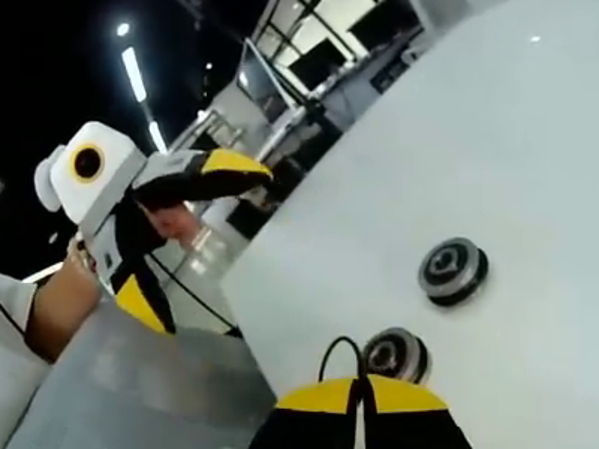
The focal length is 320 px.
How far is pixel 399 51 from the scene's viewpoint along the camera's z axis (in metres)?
1.98

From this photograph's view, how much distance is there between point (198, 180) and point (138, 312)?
10.1 cm

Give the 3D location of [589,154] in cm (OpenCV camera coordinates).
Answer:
(19.5, -4.9, 14.5)

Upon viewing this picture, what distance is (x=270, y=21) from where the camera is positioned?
4139 mm

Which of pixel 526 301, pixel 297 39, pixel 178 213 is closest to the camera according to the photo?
pixel 526 301

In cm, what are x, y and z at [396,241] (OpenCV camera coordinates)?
(8.4, 1.5, 26.9)

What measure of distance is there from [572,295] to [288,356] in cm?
23.4

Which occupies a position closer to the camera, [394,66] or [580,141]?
[580,141]

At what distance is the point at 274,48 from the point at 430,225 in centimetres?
519.6

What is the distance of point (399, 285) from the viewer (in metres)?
0.23

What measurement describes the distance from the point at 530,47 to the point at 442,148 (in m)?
0.25

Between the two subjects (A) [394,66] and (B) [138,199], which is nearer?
(B) [138,199]

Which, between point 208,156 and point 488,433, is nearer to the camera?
point 488,433

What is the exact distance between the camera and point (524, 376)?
4.13 inches

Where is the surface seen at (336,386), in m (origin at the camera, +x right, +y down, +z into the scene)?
(0.010, 0.051, 0.089)

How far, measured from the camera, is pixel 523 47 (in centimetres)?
34.2

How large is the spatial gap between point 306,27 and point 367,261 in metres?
4.53

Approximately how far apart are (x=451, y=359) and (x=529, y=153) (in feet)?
0.58

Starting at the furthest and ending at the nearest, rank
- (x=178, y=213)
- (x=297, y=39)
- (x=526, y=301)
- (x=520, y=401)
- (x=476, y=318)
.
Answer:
(x=297, y=39) → (x=178, y=213) → (x=476, y=318) → (x=526, y=301) → (x=520, y=401)

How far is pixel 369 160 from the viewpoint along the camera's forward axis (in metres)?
0.48

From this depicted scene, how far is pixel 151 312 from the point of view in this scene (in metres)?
0.19

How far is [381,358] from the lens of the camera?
16.2 cm

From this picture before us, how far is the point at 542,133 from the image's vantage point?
0.20 metres
